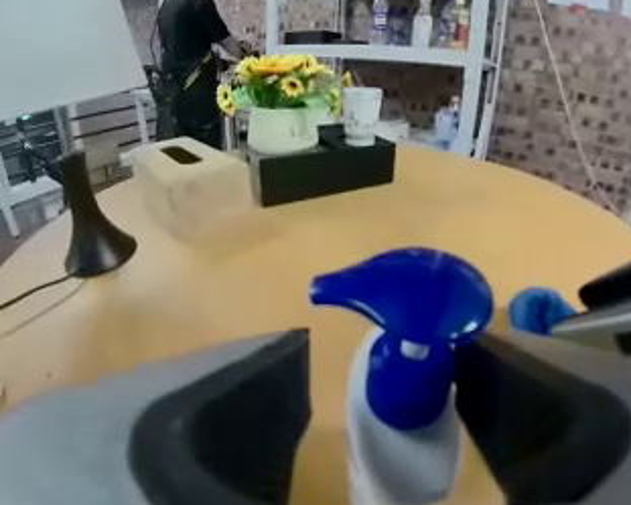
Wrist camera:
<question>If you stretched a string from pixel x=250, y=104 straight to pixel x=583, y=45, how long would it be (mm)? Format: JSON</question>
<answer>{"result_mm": 1488}</answer>
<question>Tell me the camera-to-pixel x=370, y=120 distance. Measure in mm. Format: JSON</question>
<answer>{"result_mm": 483}</answer>
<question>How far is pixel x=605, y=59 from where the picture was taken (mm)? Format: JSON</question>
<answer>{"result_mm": 794}</answer>
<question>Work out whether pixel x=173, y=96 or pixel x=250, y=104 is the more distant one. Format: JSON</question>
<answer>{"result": "pixel x=173, y=96"}</answer>
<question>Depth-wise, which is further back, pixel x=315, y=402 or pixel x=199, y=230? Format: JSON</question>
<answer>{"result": "pixel x=199, y=230"}</answer>
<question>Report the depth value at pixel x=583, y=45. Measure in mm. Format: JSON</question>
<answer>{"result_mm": 826}</answer>
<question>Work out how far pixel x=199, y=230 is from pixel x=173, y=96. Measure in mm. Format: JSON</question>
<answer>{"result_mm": 1505}</answer>
